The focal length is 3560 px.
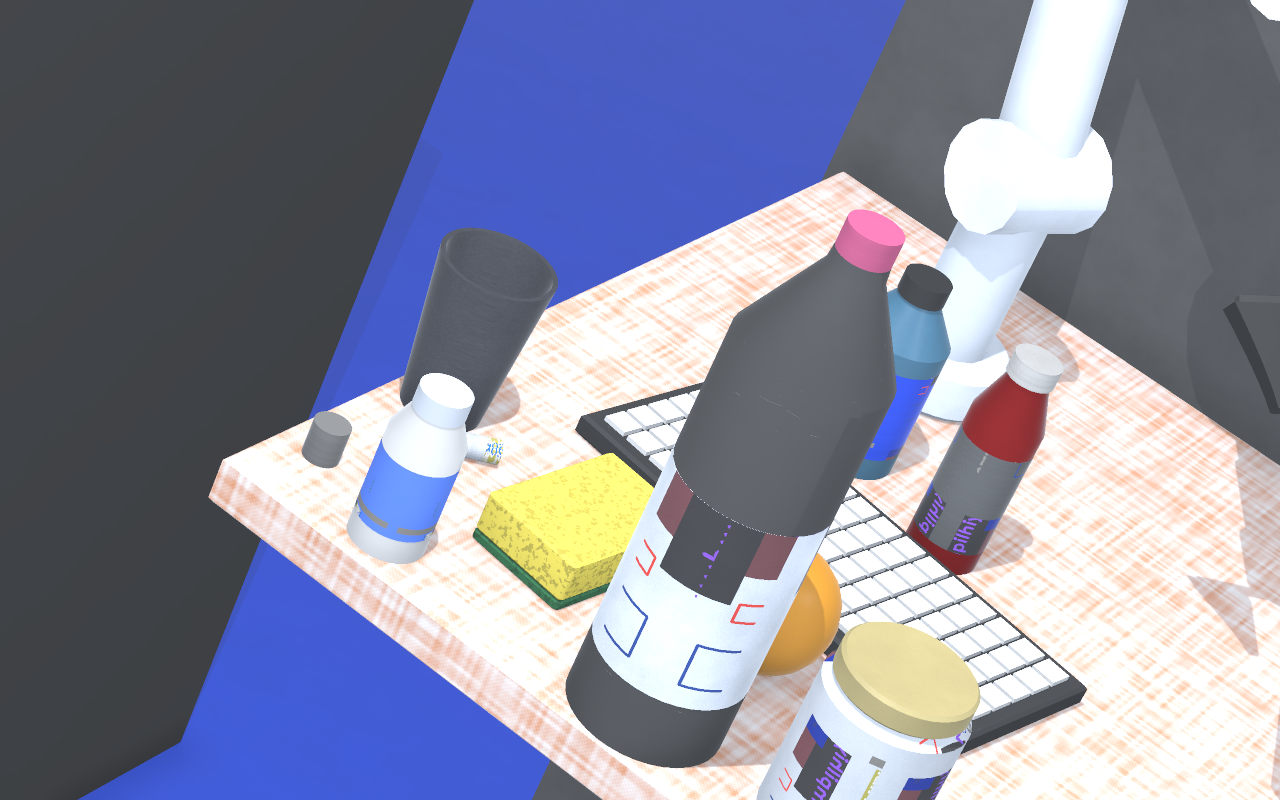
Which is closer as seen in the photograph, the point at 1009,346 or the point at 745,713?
the point at 745,713

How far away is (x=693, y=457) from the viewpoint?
1.750 m

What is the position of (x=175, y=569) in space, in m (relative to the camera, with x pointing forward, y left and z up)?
(2.767, 0.361, -0.132)

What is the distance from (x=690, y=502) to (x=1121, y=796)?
1.173ft

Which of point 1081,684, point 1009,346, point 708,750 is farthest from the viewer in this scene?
point 1009,346

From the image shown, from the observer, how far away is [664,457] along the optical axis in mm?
2037

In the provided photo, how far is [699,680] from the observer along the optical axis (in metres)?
1.795

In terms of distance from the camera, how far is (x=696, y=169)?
13.677 ft

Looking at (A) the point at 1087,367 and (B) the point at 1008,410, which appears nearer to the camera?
(B) the point at 1008,410

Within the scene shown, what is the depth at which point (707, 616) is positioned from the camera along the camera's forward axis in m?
1.773

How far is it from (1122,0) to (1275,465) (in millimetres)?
380

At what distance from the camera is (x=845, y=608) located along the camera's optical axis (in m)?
1.978

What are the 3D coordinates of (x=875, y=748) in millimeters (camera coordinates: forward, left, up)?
(1753, -116, -172)

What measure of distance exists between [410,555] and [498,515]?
57 millimetres

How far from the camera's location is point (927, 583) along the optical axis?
2.035 metres

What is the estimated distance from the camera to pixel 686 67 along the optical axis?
4.380 meters

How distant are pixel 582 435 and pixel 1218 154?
0.512 meters

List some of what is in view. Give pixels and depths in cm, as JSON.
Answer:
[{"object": "cylinder", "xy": [326, 439], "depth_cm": 192.2}, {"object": "bottle", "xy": [742, 506], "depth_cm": 173.9}]
